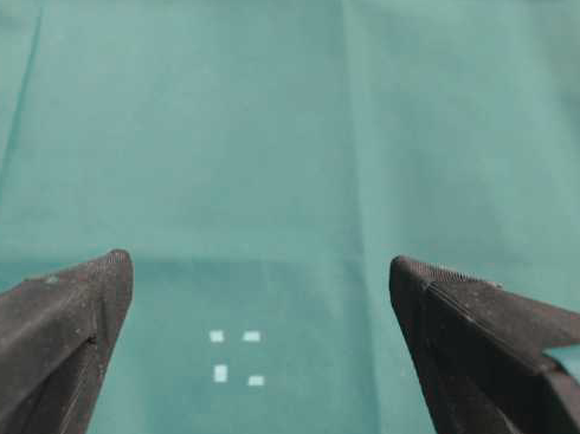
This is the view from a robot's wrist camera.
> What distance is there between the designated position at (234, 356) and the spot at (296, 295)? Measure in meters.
About 0.056 m, straight-line.
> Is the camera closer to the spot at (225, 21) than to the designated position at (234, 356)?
no
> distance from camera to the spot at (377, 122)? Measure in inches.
21.8 in.
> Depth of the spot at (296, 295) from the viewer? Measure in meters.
0.463 m or so.
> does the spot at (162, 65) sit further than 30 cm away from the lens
yes
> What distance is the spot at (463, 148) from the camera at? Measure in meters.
I'd say 0.544 m.
